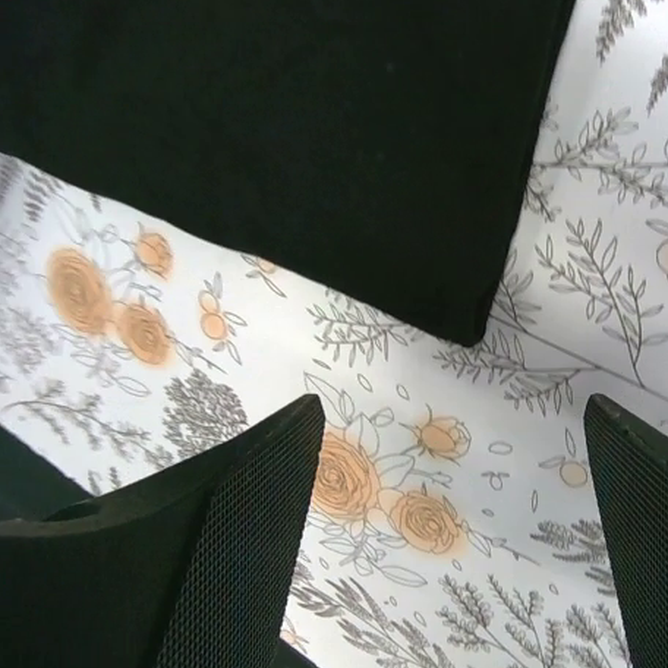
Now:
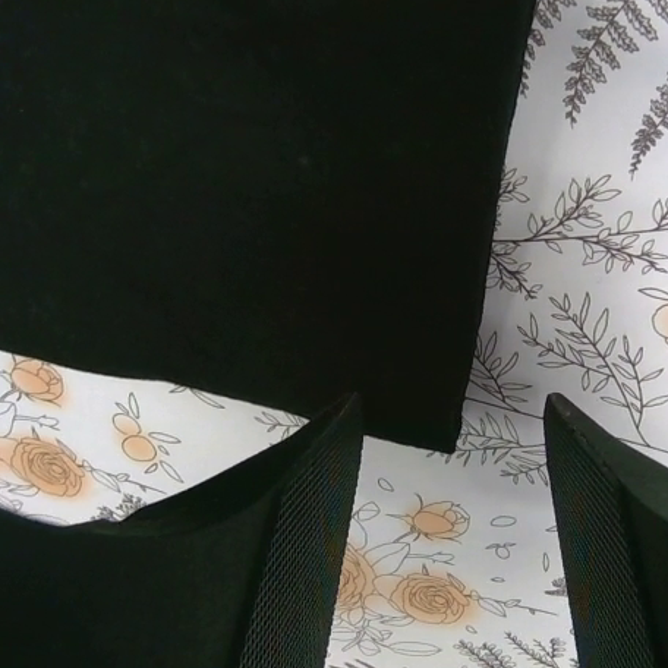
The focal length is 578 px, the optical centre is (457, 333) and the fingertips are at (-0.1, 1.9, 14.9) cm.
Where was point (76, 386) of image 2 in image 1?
[180, 261]
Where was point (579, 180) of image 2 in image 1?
[602, 112]
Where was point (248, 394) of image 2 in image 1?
[310, 269]
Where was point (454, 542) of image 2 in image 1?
[454, 464]
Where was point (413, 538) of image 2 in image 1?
[419, 452]
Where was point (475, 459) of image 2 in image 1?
[483, 377]
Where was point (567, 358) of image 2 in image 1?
[576, 283]
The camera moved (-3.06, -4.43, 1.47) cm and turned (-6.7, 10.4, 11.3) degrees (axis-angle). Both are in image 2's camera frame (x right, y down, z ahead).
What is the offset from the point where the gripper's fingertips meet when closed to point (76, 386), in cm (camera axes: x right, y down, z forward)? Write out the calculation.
Same point in image 1: (180, 261)
Lens distortion: small
Without the rotation = (180, 261) rotated by (6.7, -10.4, -11.3) degrees = (13, 254)
Disparity in y = 254 - 386 = -132 px
Pixels from centre = 254 - 333 = -79 px
Depth = (focal length * move down - pixels from centre * move ahead) / disparity = (578 * (-4.43) - (-79) * 1.47) / (-132) = (-2560.54 - (-116.13)) / (-132) = -2444.41 / (-132) = 18.5 cm
Right of the camera ≈ -12.4 cm
Down from the camera ≈ 1.7 cm
From the fingertips = (right, down, depth) - fingertips = (-12.4, 1.7, 18.5) - (-0.1, 1.9, 14.9) = (-12.3, -0.2, 3.6) cm
Would the fingertips close on that exact spot? no
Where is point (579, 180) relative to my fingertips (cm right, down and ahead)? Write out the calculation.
Same point in image 1: (602, 112)
Lens distortion: small
Without the rotation = (602, 112) rotated by (6.7, -10.4, -11.3) degrees = (446, 22)
Disparity in y = 22 - 180 = -158 px
Pixels from centre = 22 - 333 = -311 px
Depth = (focal length * move down - pixels from centre * move ahead) / disparity = (578 * (-4.43) - (-311) * 1.47) / (-158) = (-2560.54 - (-457.17)) / (-158) = -2103.37 / (-158) = 13.3 cm
Right of the camera = (x - centre x) * depth / focal length = (579 - 457) * 13.3 / 578 = 2.8 cm
Down from the camera = (y - centre y) * depth / focal length = (180 - 333) * 13.3 / 578 = -3.5 cm
From the fingertips = (right, down, depth) - fingertips = (2.8, -3.5, 13.3) - (-0.1, 1.9, 14.9) = (2.9, -5.4, -1.6) cm
Would the fingertips close on that exact spot? no
